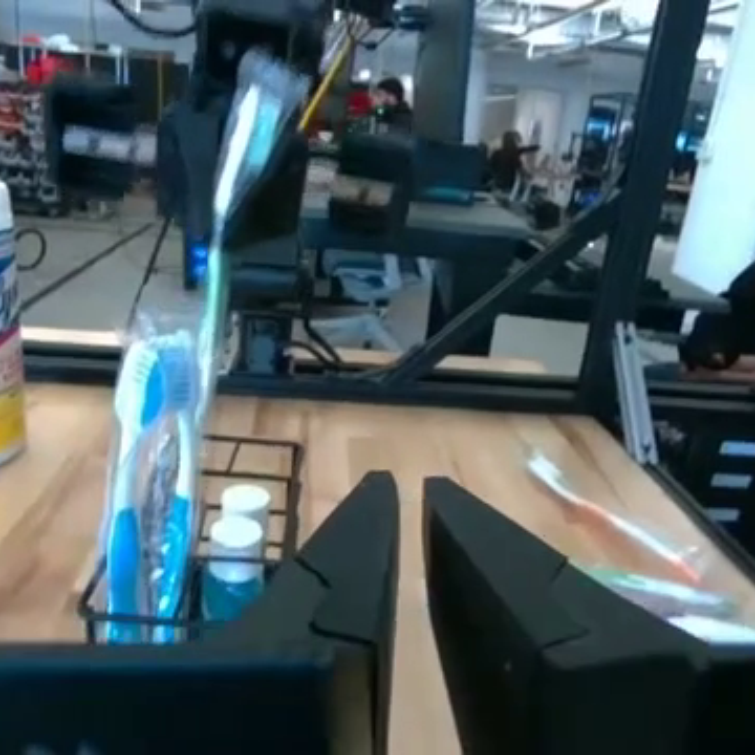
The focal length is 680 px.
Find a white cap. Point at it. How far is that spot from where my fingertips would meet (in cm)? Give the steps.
Where the fingertips would meet: at (410, 502), depth ~ 11.0 cm
White cap: at (238, 533), depth ~ 29.7 cm
Ahead = object depth - fingertip depth = 29.7 - 11.0 = 18.7 cm
Right of the fingertips ~ -5.8 cm
Down from the fingertips ~ 4.6 cm
Straight-line distance = sqrt(ahead**2 + right**2 + down**2) = sqrt(18.7**2 + (-5.8)**2 + 4.6**2) = 20.1 cm
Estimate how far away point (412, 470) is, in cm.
58.7
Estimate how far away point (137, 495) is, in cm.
25.7
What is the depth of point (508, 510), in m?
0.534
